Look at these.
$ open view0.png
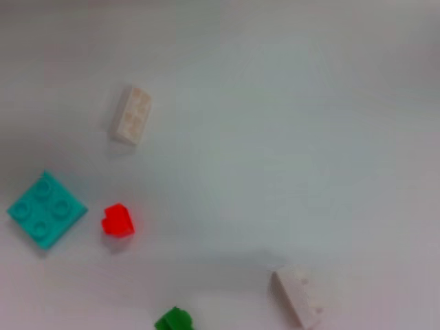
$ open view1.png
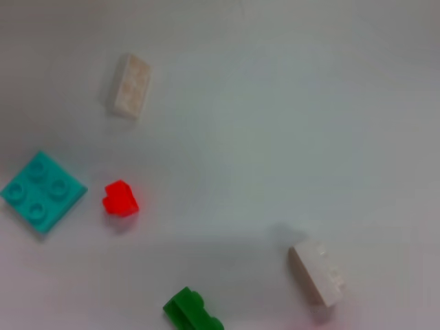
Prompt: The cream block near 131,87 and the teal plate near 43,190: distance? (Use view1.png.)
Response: ~7 centimeters

